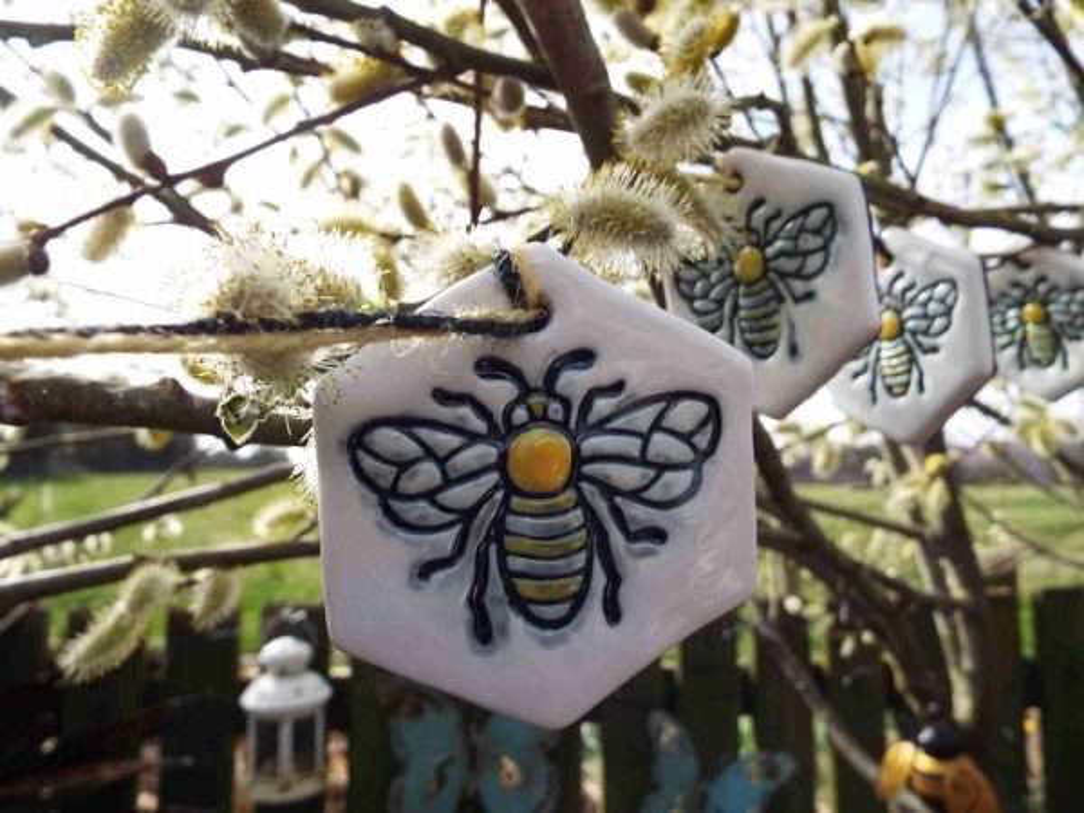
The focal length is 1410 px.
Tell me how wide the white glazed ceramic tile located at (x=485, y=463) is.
69 millimetres
